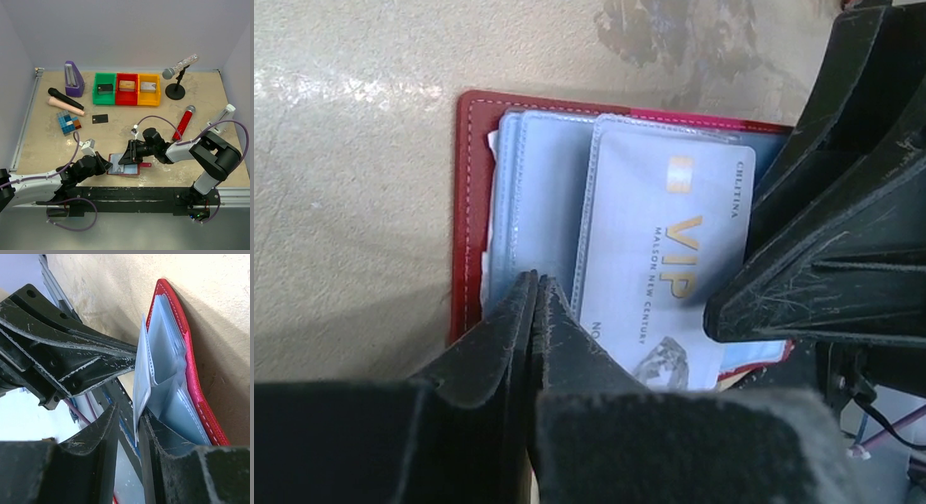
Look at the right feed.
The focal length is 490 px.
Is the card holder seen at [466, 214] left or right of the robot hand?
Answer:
Left
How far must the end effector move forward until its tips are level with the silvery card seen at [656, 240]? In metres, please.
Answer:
~0.011 m
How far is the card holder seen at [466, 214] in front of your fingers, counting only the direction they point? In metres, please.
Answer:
~0.013 m
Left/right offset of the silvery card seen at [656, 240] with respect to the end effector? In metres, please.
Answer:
0.036 m to the right
